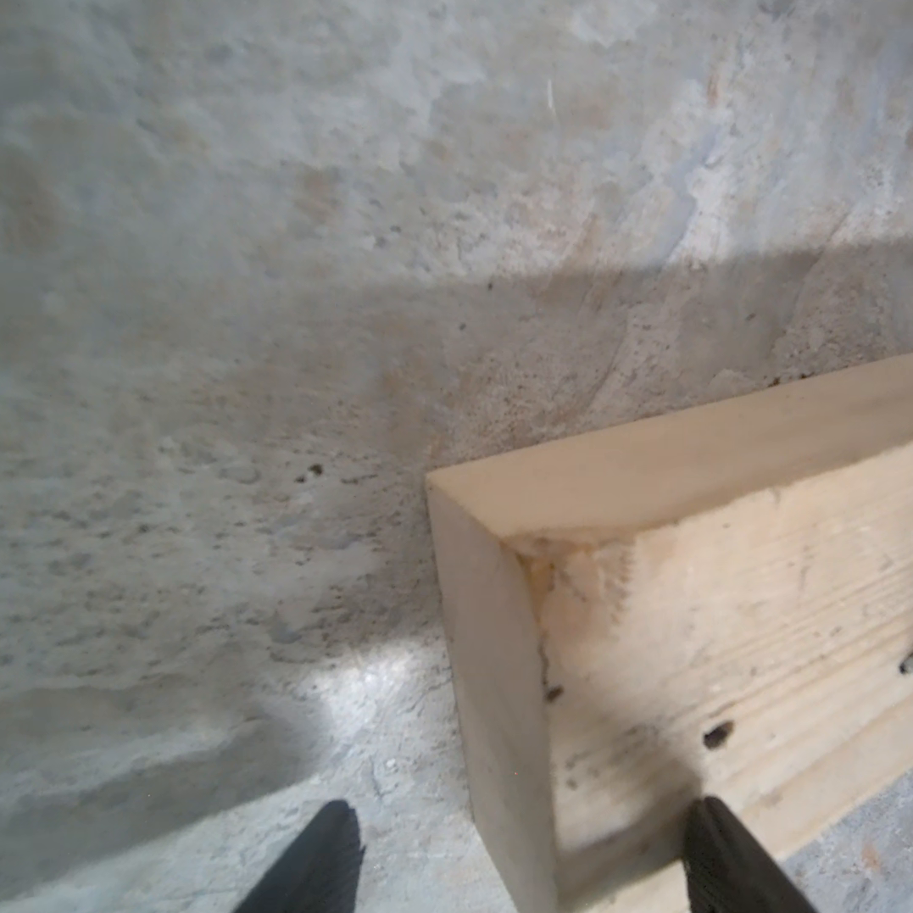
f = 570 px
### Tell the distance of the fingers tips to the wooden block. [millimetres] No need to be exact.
approximately 51 millimetres

